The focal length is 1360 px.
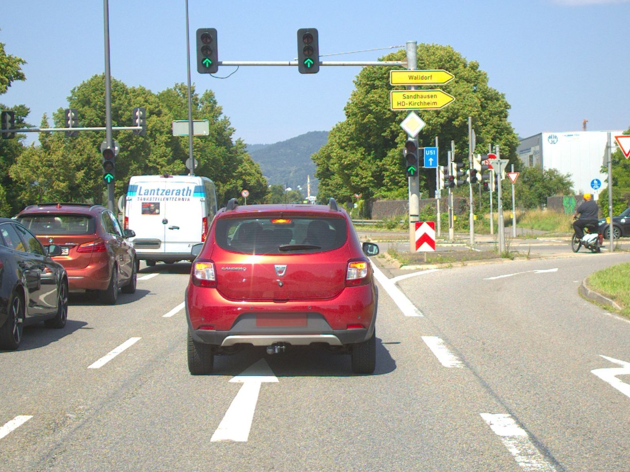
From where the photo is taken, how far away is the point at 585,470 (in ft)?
26.0

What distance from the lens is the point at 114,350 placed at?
14467 mm

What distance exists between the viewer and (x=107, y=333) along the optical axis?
1644cm

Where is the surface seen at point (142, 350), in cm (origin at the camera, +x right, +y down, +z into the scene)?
(-185, 122, 1458)

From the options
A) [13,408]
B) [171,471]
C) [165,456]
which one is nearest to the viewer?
[171,471]

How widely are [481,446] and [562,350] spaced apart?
5.87 metres

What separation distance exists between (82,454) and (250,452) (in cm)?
105

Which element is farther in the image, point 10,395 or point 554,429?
point 10,395

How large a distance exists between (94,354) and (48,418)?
13.5ft

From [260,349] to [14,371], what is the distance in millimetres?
2320

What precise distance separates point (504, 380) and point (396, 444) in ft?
10.9

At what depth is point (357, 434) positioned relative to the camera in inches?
360

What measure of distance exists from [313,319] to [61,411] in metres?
2.60

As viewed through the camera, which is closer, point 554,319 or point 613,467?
point 613,467

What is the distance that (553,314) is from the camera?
745 inches

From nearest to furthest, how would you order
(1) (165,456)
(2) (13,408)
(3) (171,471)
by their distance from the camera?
(3) (171,471) < (1) (165,456) < (2) (13,408)

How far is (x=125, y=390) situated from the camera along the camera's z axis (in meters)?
11.4

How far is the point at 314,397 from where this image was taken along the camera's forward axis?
10.9 metres

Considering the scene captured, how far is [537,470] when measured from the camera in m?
7.82

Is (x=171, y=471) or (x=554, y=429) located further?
(x=554, y=429)

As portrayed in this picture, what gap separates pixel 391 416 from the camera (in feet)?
32.8

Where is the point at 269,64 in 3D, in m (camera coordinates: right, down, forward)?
(-1.42, -5.33, 42.33)

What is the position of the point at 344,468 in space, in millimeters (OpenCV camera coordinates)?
(172, 1359, 7957)
